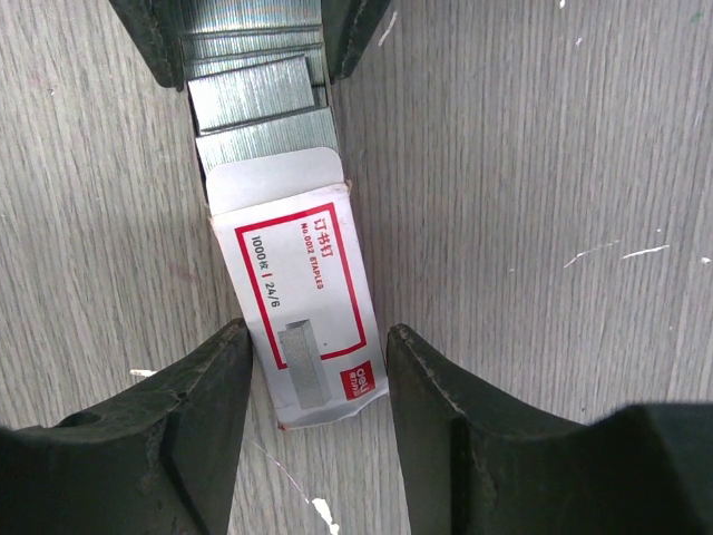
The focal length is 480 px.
How far is the point at 704,359 located from the point at 364,198?
a) 0.105 meters
b) 0.148 meters
Answer: b) 0.148 meters
How far is the point at 603,51 located from the point at 101,429?
a) 0.160 meters
b) 0.080 meters
Answer: a) 0.160 meters
How far is the point at 32,311 located from the point at 451,373?
a) 0.317 meters
b) 0.515 meters
c) 0.195 meters
d) 0.120 meters
Answer: d) 0.120 meters
Figure out whether the point at 704,359 or the point at 451,373 is nearer the camera.
a) the point at 451,373
b) the point at 704,359
Answer: a) the point at 451,373
